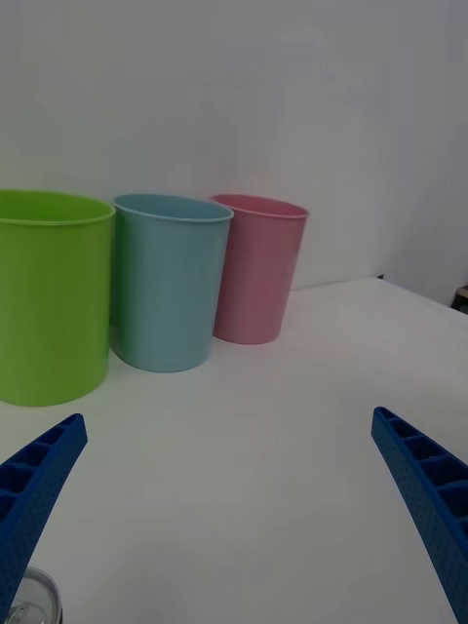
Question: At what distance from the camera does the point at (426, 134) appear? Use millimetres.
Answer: The camera is 941 mm from the point at (426, 134).

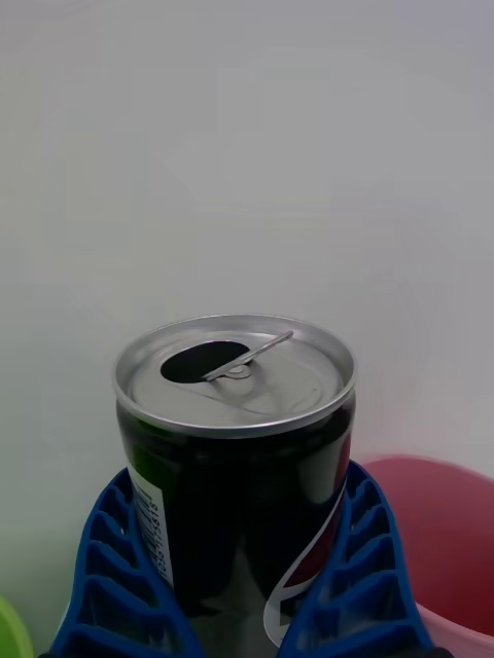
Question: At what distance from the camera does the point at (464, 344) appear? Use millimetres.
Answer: The camera is 358 mm from the point at (464, 344).

